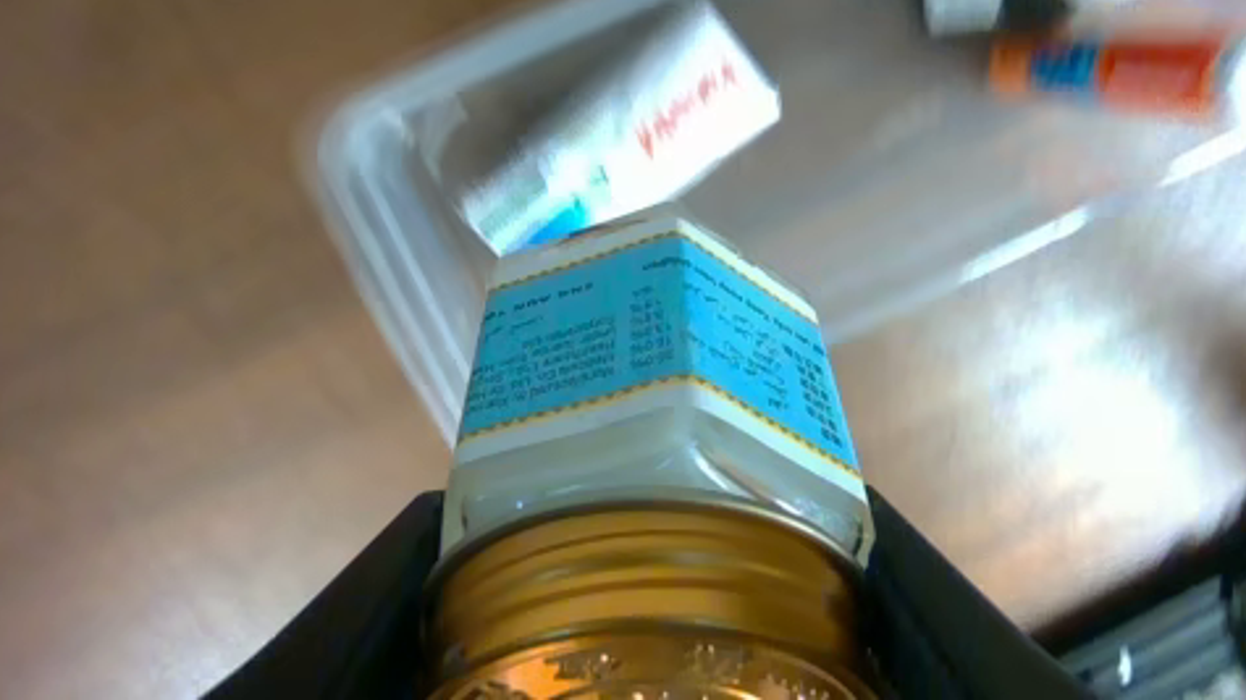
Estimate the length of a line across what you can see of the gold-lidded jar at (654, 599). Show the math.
True size ≈ 3.8 cm
Edges: (428, 599), (859, 599)
Size in the image = 859 - 428 = 431 px
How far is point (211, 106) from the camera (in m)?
0.331
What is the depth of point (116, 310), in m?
0.340
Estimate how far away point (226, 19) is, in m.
0.326
